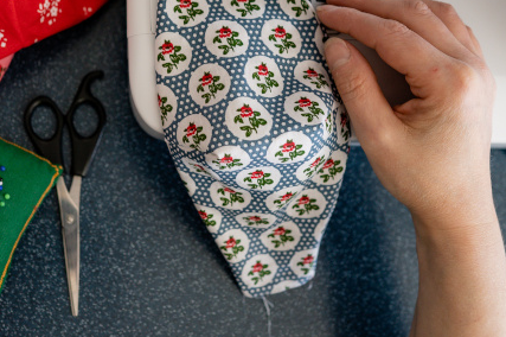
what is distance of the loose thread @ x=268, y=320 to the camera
50cm.
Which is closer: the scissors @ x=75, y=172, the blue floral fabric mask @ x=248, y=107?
The blue floral fabric mask.
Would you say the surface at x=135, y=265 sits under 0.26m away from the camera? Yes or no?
No.
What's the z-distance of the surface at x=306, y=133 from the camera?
41cm.
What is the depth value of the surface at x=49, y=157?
50cm.
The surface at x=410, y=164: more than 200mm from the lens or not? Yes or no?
Yes.
